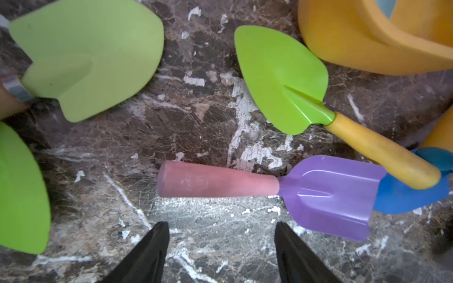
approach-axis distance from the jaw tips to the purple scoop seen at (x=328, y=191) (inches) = 2.2
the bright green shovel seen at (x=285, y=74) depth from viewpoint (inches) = 5.5
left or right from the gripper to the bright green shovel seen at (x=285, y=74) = right
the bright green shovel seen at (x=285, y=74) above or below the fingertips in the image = above
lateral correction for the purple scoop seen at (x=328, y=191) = right
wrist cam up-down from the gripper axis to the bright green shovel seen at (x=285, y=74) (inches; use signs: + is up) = +2.9
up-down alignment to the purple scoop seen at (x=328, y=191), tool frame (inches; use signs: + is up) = -0.9
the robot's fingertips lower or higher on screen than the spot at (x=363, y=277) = higher
